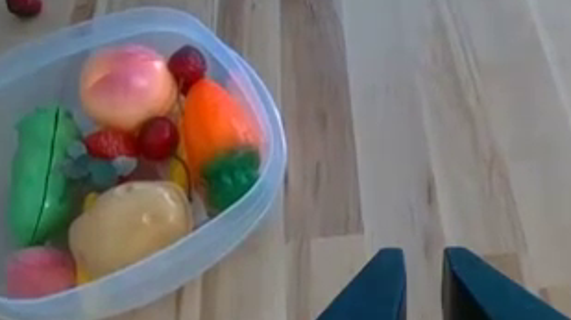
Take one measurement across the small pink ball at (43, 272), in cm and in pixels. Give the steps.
True size ~ 3.2 cm
Endpoints: (6, 272), (74, 272)
Apparent size = 74 - 6 = 68 px
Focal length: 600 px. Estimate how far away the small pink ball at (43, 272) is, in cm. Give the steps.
Depth = focal length * true size / apparent size = 600 * 3.2 / 68 = 28.2 cm
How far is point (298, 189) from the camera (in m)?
0.35
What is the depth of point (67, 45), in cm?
34.9
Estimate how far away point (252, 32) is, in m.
0.42
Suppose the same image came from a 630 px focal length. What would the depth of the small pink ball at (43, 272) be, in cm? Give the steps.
Depth = focal length * true size / apparent size = 630 * 3.2 / 68 = 29.6 cm
